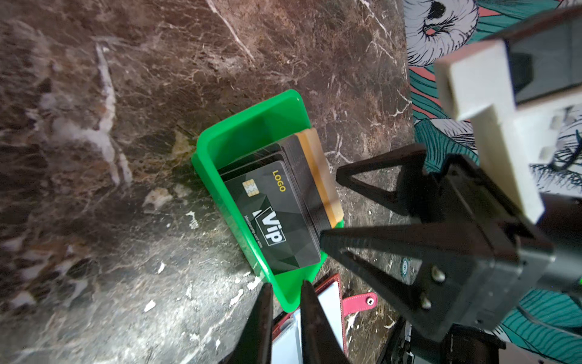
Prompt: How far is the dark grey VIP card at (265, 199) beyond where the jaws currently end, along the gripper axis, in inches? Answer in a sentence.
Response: Measured along the approach axis, the fingertips are short of the dark grey VIP card at (265, 199) by 2.4 inches.

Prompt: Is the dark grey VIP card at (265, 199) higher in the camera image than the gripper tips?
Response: Yes.

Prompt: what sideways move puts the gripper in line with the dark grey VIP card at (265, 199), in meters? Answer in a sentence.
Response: The lateral shift required before the jaws line up with the dark grey VIP card at (265, 199) is 0.012 meters left.

